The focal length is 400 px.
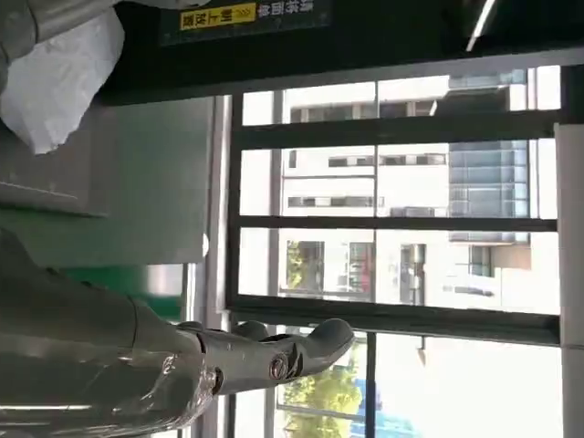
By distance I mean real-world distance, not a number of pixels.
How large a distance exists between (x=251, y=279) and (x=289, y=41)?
8.047 feet

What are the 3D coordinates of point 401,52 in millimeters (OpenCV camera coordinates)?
(109, -167, 405)

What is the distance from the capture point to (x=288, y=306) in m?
2.63

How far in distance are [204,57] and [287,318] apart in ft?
7.62

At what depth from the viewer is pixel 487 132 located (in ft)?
8.54

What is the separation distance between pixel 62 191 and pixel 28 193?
4.8cm

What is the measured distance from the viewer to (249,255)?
2.81 metres

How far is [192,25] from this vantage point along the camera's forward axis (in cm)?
45.5

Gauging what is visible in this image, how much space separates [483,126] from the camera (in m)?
2.60

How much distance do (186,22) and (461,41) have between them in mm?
300

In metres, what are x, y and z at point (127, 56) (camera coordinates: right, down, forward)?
(-0.204, -0.201, 0.470)

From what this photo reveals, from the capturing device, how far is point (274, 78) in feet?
1.41

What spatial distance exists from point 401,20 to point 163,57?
0.27 meters

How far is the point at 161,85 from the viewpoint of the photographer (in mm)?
458

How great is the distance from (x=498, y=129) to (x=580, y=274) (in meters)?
0.96

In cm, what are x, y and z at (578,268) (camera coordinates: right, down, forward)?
(159.4, 28.0, 234.0)

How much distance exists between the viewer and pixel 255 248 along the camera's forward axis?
9.246ft

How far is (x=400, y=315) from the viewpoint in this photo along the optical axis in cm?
259.4
